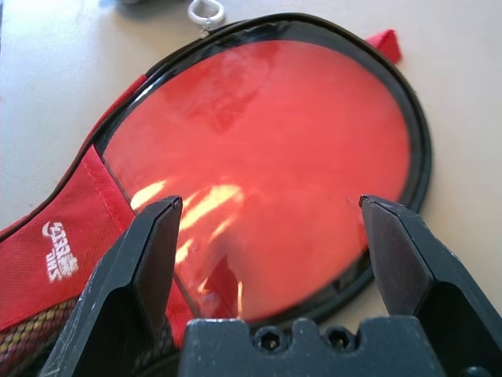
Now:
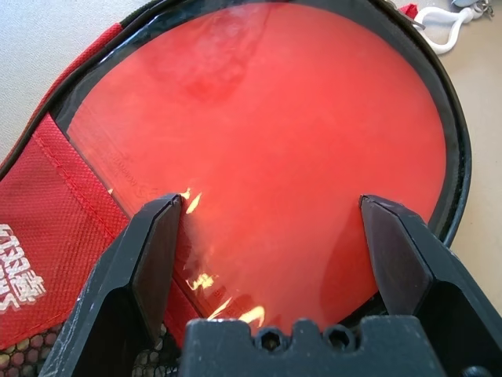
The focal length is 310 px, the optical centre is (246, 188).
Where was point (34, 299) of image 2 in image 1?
[70, 273]
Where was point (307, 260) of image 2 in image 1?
[271, 256]
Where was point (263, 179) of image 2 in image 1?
[241, 190]
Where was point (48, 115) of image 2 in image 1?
[92, 145]
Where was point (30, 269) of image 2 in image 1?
[70, 252]
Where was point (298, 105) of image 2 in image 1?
[274, 130]
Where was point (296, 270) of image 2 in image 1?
[261, 264]
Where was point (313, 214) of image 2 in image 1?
[279, 219]
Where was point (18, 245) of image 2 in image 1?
[65, 236]
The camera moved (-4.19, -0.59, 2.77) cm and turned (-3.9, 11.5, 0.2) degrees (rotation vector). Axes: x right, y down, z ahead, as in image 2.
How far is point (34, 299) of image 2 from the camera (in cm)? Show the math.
Same point in image 1: (70, 273)
Lens distortion: small
Corrected for the turn = (70, 273) rotated by (3.9, -11.5, -0.2) degrees = (-20, 262)
Shift in x = -20 - 34 = -54 px
Pixels from centre = -20 - 246 = -266 px
Depth = (focal length · move right - pixels from centre · move ahead) / shift = (310 · (-4.19) - (-266) · 2.77) / (-54) = (-1298.9 - (-736.82)) / (-54) = -562.08 / (-54) = 10.4 cm
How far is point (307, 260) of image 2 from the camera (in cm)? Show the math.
Same point in image 1: (271, 256)
Lens distortion: small
Corrected for the turn = (271, 256) rotated by (3.9, -11.5, -0.2) degrees = (209, 234)
Shift in x = 209 - 307 = -98 px
Pixels from centre = 209 - 246 = -37 px
Depth = (focal length · move right - pixels from centre · move ahead) / shift = (310 · (-4.19) - (-37) · 2.77) / (-98) = (-1298.9 - (-102.49)) / (-98) = -1196.41 / (-98) = 12.2 cm
